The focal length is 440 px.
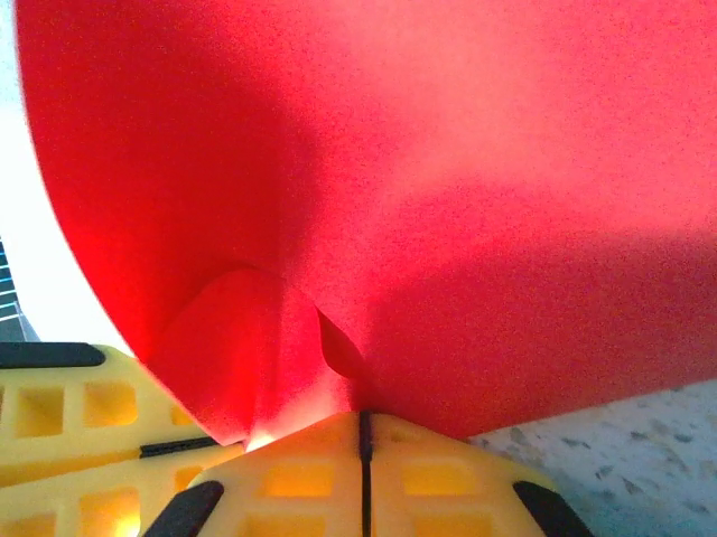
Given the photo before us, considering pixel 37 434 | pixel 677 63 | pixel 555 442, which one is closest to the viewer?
pixel 677 63

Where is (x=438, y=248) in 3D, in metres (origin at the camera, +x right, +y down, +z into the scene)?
(0.012, -0.004, 0.068)

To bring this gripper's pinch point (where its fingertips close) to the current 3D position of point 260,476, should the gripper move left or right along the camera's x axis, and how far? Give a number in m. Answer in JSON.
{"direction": "left", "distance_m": 0.016}

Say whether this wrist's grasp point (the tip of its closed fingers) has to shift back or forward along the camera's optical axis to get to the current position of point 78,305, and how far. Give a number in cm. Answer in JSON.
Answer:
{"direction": "forward", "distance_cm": 19.9}

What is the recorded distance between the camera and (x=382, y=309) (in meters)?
0.079

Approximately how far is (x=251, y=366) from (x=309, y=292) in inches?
0.99

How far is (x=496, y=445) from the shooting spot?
2.84 inches

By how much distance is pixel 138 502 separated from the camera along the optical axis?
3.25 inches

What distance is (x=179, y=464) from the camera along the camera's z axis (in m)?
0.090

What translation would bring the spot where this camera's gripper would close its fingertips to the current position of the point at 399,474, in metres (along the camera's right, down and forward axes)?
(0.004, -0.004, -0.027)

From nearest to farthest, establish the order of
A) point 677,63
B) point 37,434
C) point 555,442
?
point 677,63
point 555,442
point 37,434

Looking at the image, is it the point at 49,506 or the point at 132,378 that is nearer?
the point at 49,506

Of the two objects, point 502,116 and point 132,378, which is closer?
point 502,116

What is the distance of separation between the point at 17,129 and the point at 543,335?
36.5 centimetres

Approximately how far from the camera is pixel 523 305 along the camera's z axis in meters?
0.061

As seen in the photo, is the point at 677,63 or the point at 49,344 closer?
the point at 677,63

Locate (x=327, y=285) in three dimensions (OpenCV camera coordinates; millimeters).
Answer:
(-6, 3, 87)

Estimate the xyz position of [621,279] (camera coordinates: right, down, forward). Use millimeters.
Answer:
(31, 1, 51)

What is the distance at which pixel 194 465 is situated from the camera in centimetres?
9.1

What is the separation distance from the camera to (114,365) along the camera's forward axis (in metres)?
0.098

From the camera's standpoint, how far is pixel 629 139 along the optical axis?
47mm

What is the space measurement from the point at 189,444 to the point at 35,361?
3.6cm

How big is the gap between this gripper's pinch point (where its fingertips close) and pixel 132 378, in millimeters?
54

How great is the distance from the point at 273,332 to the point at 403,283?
3.8 centimetres

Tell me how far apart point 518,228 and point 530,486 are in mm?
36

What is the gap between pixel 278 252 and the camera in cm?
9.1
